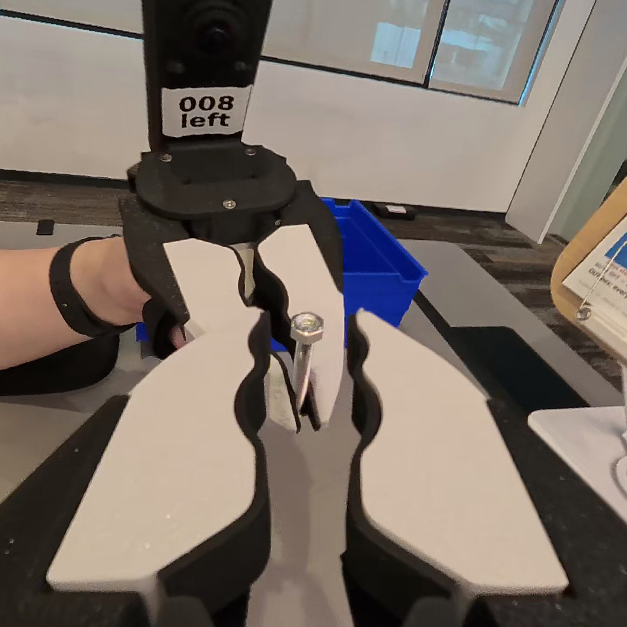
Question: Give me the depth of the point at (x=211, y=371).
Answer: approximately 99 mm

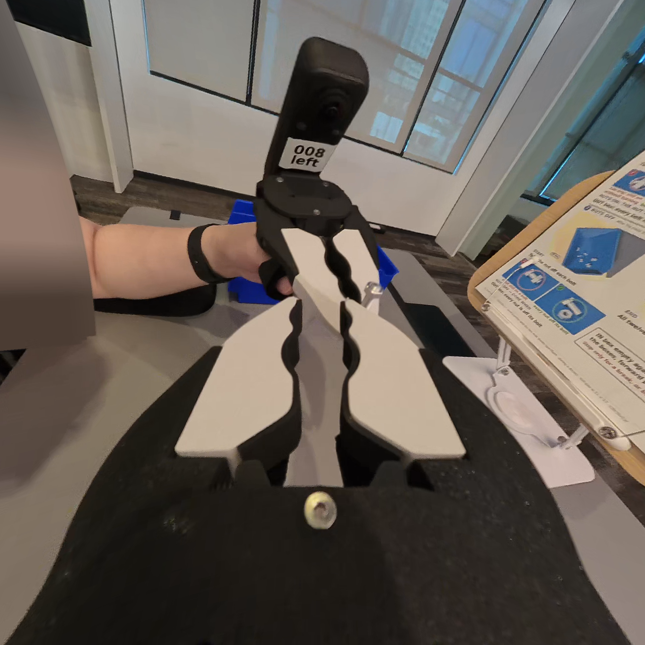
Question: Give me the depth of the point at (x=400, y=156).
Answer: approximately 2867 mm

